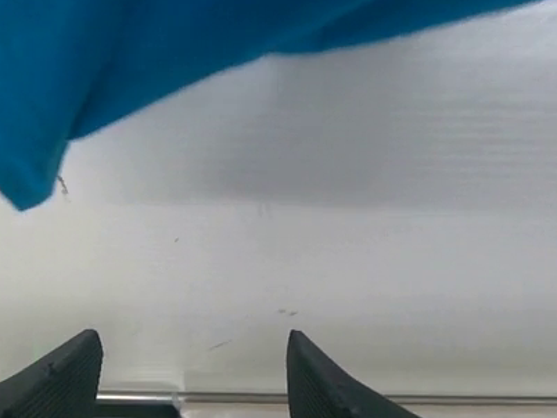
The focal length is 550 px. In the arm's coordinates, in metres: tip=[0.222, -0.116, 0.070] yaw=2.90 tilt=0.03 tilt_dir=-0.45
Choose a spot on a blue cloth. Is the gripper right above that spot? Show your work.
Blue cloth: pixel (78, 31)
Where the gripper would land: (201, 175)
Error right in the picture: about -0.034 m
Error up in the picture: about 0.053 m
Picture right, in the arm's axes = (cos(yaw), sin(yaw)) = (cos(2.90), sin(2.90)) = (-0.971, 0.239)
Picture up, in the arm's axes = (-sin(yaw), cos(yaw)) = (-0.239, -0.971)
Move = error right * picture right + error up * picture up = -0.034 * (-0.971, 0.239) + 0.053 * (-0.239, -0.971) = (0.020, -0.060) m
Goal = tip + move = (0.222, -0.116) + (0.020, -0.060) = (0.242, -0.176) m
Distance to move = sqrt(0.020^2 + (-0.060)^2) = 0.063 m
Lined up (within 0.02 m)? 0.063 >= 0.02, so no
